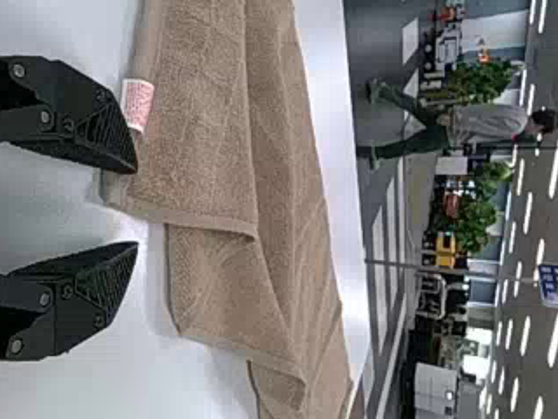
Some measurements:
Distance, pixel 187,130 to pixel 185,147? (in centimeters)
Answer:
around 1.1 centimeters
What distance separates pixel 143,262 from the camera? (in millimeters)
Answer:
around 241 millimeters
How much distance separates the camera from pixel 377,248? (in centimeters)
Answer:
around 495.5 centimeters
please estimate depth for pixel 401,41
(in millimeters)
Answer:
around 5864 millimeters
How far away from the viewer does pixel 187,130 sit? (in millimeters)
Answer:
around 227 millimeters
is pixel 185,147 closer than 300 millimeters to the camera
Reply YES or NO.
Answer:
YES
